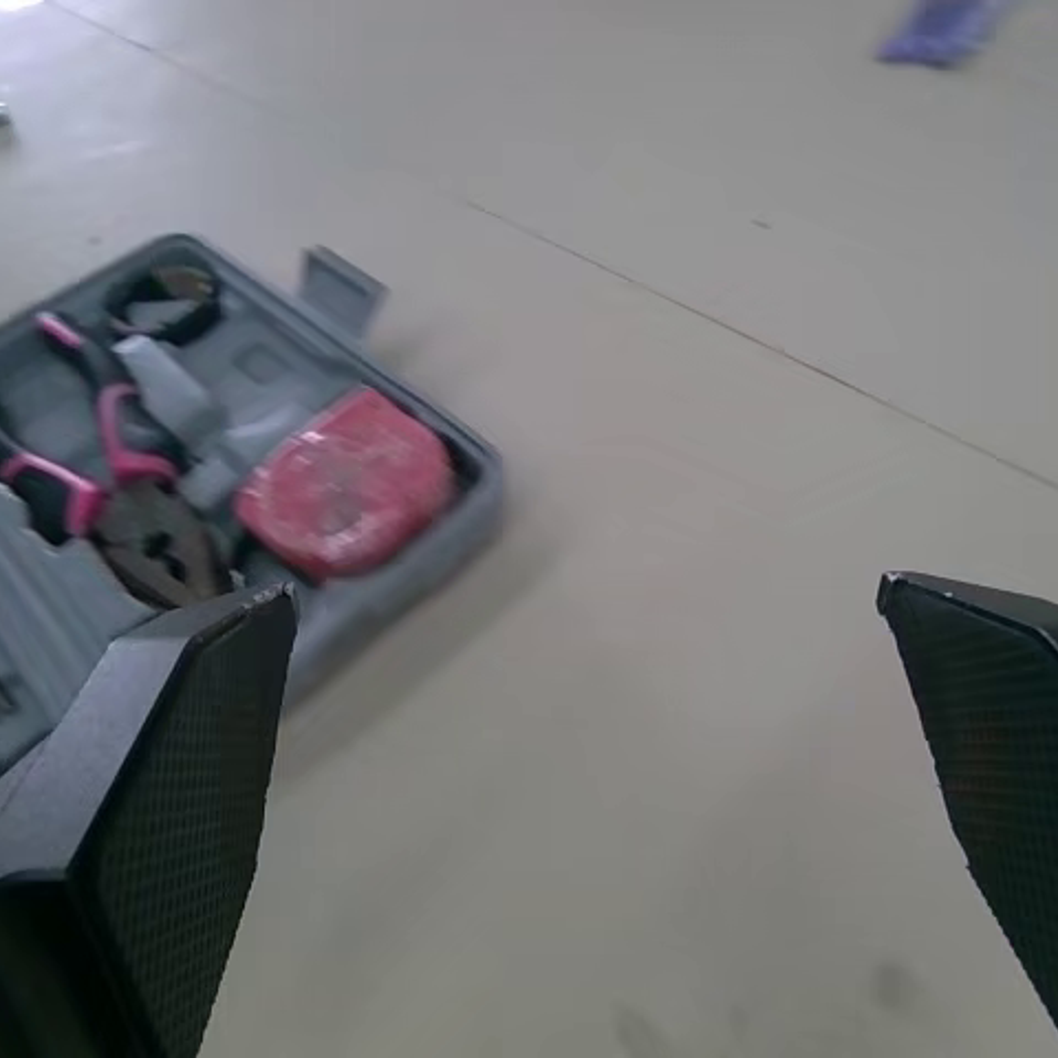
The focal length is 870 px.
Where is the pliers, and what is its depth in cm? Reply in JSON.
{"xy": [153, 538], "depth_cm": 24.7}
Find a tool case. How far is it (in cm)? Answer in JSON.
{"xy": [34, 607], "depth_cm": 23.4}
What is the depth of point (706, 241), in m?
0.34
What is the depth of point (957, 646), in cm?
8.6
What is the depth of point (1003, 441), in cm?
25.9
